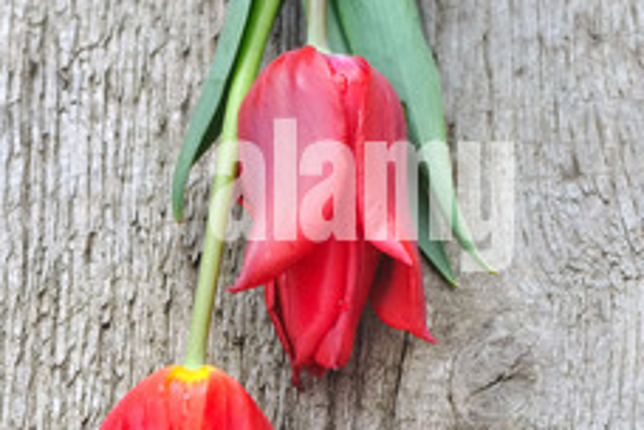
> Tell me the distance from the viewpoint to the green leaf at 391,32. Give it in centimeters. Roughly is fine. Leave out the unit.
46
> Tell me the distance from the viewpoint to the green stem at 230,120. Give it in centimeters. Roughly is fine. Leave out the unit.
45
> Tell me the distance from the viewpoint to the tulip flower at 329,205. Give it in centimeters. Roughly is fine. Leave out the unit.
42
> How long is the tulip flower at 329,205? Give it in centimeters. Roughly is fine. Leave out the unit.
6
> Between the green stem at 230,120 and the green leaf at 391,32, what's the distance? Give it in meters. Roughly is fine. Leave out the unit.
0.04
